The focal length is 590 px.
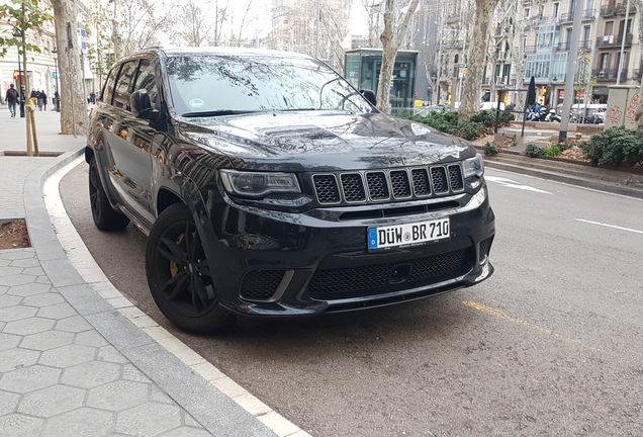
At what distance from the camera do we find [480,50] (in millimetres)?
19297

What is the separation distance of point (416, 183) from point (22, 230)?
4390 millimetres

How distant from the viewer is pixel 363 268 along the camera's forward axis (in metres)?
3.22

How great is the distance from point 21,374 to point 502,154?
1473 centimetres

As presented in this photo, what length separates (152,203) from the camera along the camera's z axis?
4145 millimetres

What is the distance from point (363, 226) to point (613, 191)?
10150 mm

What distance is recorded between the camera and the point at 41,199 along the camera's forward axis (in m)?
7.13

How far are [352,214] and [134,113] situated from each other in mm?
2195

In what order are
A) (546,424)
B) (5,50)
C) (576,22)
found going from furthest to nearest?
(576,22)
(5,50)
(546,424)

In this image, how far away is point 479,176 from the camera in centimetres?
383

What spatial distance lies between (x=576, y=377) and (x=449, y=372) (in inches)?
27.2

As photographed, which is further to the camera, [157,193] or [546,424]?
[157,193]

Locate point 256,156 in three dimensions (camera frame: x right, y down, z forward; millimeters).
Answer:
(-346, -330, 3135)

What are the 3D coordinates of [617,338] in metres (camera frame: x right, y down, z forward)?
(1.89, 0.77, 3.78)

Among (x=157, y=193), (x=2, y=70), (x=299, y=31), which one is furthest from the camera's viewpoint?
(x=299, y=31)

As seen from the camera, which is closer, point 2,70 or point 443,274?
point 443,274

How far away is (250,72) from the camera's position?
4637 millimetres

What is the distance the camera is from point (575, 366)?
336cm

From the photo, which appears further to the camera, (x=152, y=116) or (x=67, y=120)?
(x=67, y=120)

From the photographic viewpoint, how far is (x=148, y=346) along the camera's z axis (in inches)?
130

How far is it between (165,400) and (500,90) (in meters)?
16.2

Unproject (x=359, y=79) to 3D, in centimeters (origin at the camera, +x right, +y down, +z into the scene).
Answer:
(181, -665, 2823)

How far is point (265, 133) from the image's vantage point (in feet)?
11.6
